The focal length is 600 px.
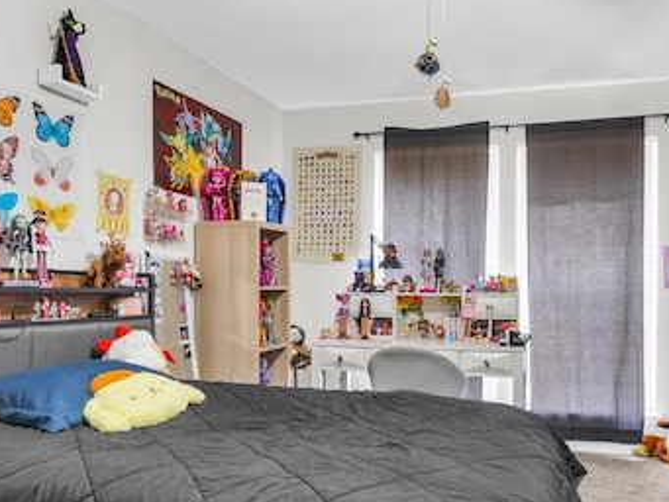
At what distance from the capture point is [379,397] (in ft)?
7.78

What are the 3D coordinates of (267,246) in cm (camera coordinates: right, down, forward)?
(-43, -3, 413)

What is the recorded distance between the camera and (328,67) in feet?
13.2

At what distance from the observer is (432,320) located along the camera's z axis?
4.30 m

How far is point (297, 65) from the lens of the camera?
4004 mm

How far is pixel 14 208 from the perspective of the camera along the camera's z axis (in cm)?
270

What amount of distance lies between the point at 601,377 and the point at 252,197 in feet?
8.76

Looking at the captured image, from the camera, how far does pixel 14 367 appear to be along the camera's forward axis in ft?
7.90

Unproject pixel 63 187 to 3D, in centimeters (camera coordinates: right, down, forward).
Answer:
(-122, -28, 294)

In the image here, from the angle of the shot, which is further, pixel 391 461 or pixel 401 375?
pixel 401 375

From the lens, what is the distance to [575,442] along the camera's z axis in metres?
4.03

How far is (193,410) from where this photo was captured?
7.36ft

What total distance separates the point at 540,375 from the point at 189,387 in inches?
104

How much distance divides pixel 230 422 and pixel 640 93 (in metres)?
3.58

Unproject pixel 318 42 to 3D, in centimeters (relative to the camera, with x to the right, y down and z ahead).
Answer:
(-7, -121, 360)

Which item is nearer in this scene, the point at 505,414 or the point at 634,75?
the point at 505,414

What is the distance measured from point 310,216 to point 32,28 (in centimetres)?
239

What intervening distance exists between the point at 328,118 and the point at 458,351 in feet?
7.13

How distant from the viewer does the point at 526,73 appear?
3922 mm

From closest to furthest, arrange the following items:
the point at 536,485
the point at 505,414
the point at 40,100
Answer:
the point at 536,485 < the point at 505,414 < the point at 40,100

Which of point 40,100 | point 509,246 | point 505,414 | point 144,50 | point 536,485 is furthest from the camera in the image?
point 509,246

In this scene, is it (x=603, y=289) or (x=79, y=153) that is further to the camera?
(x=603, y=289)

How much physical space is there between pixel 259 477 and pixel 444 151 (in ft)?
11.2
